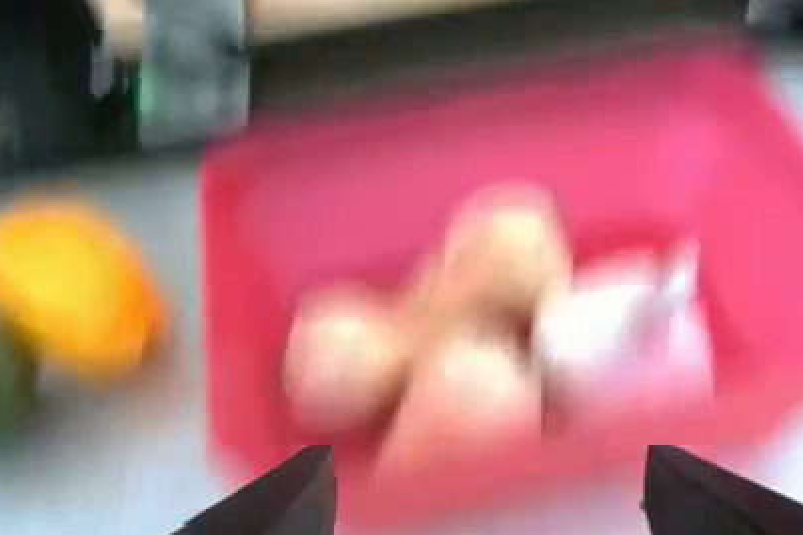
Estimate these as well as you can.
sideways move needed to align with the yellow fruit @ (58,274)? 0.130 m to the left.
what depth is the yellow fruit @ (58,274) at ~0.204 m.
